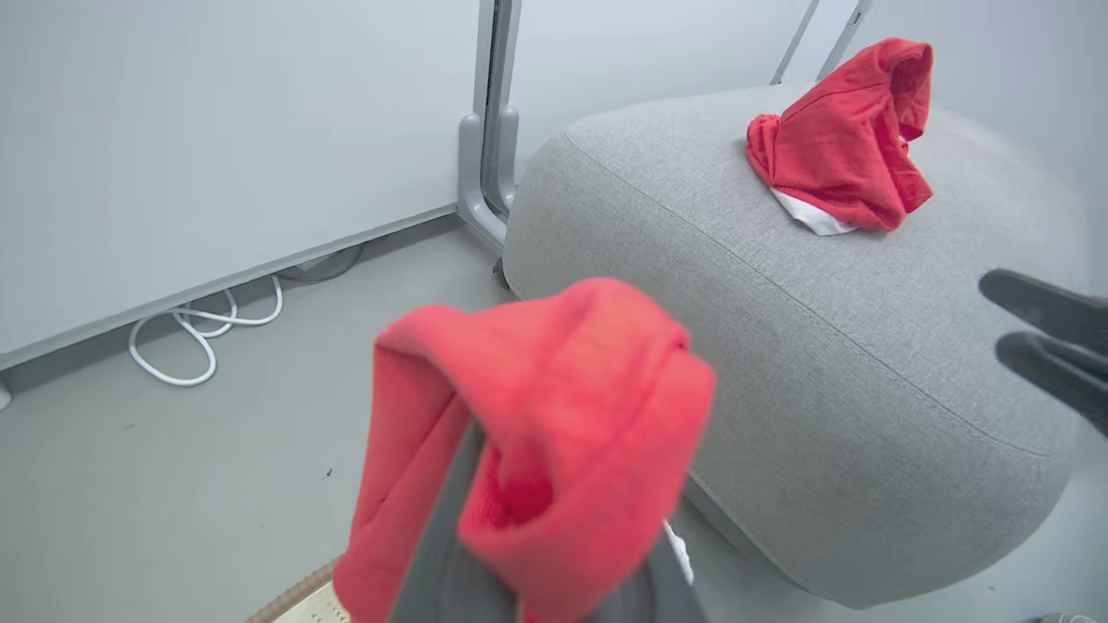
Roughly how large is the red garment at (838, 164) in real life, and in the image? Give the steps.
Real size ~ 12.5 cm
Edge pixels: (838, 219), (839, 66)
Size in the image = sqrt((839 - 838)**2 + (219 - 66)**2) = 153 px
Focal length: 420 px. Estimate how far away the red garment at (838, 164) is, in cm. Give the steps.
Depth = focal length * real size / size in the image = 420 * 12.5 / 153 = 34.3 cm
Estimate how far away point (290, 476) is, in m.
0.480
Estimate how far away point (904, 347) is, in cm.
29.3
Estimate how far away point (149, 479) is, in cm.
44.9
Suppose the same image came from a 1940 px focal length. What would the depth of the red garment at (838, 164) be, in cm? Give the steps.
Depth = focal length * real size / size in the image = 1940 * 12.5 / 153 = 158.5 cm
